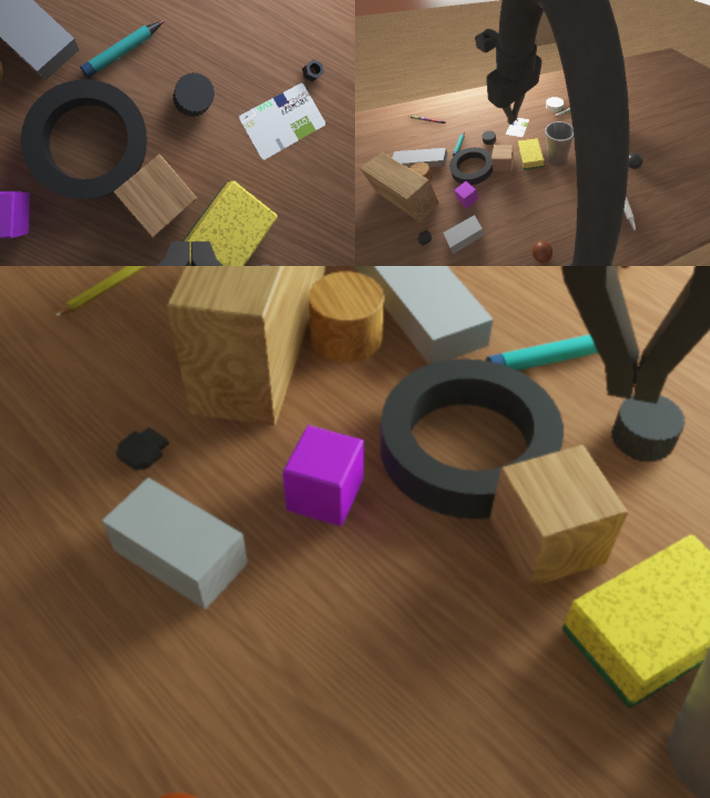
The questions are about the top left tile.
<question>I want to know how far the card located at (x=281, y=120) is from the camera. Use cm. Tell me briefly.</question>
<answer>35.1cm or so.</answer>
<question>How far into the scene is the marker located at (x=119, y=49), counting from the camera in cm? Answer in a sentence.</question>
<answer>That's 33.8cm.</answer>
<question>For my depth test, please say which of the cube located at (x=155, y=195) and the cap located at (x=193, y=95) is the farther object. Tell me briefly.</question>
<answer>Farther: the cap</answer>
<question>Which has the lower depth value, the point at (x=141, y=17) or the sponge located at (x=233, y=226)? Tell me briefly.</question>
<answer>The sponge located at (x=233, y=226).</answer>
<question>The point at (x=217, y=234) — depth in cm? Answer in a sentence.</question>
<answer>It's about 29.3cm away.</answer>
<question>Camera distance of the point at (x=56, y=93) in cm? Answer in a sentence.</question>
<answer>The camera is 31.2cm from the point at (x=56, y=93).</answer>
